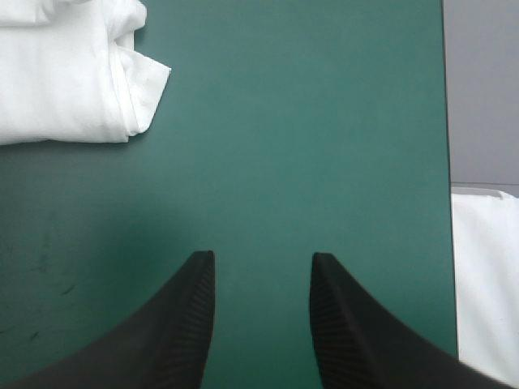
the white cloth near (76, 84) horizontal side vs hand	left
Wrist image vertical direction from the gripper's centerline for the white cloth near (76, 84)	up
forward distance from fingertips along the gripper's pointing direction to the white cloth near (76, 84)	14.8 centimeters
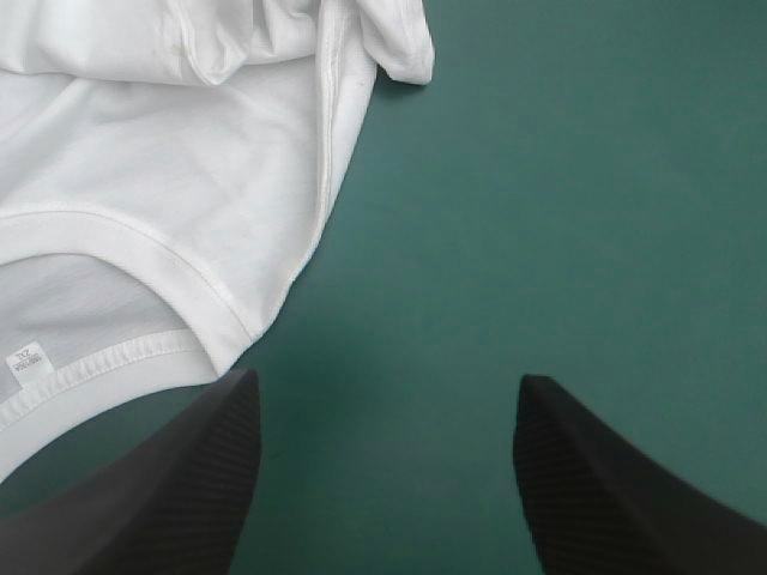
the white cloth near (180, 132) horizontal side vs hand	left
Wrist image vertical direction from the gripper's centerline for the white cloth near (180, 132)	up
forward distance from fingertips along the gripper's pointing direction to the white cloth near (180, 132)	18.6 centimeters
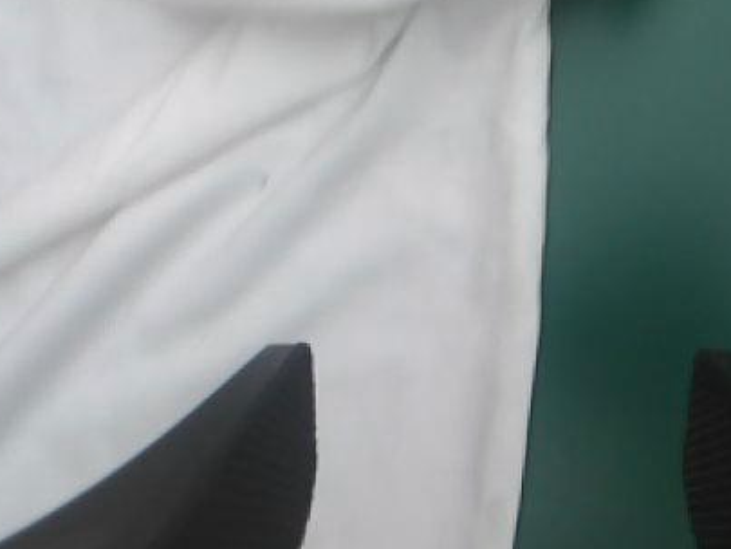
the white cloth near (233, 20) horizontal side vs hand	left
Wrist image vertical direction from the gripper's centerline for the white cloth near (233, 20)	up
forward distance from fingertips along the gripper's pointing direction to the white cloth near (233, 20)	14.8 centimeters
